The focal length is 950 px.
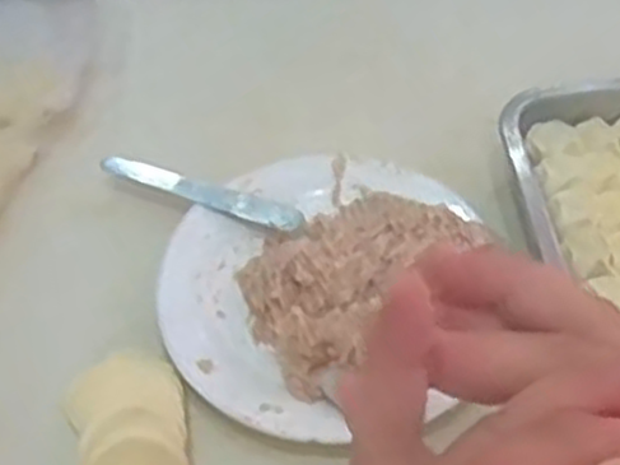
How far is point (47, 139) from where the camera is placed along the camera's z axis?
73.7 cm

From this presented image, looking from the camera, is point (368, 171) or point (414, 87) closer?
point (368, 171)

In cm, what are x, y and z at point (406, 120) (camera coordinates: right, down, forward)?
(7.7, -9.0, 77.4)

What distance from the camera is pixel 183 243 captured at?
25.72 inches

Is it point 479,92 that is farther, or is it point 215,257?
point 479,92

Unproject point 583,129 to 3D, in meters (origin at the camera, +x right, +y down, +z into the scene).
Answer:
(0.196, -0.074, 0.702)

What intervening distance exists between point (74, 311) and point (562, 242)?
329 mm

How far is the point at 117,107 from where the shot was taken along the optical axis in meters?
0.765

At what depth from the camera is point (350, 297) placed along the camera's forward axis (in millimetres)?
608

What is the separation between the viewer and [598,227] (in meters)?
0.640

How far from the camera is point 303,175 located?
0.688 m

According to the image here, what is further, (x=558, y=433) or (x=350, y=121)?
(x=350, y=121)

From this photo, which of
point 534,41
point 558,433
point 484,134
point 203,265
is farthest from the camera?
point 534,41

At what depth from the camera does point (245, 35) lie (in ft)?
2.735

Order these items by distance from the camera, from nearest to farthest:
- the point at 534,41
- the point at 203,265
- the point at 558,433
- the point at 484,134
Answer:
the point at 558,433 < the point at 203,265 < the point at 484,134 < the point at 534,41

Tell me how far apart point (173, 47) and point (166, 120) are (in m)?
0.082

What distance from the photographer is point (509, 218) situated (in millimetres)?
683

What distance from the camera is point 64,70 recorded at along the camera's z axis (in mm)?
747

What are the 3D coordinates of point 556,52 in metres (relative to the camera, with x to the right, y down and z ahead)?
(0.203, -0.148, 0.807)

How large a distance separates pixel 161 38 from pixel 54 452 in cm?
38.3

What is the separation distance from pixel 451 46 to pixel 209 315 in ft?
1.114

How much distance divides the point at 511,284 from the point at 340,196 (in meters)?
0.445

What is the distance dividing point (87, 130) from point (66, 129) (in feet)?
0.055
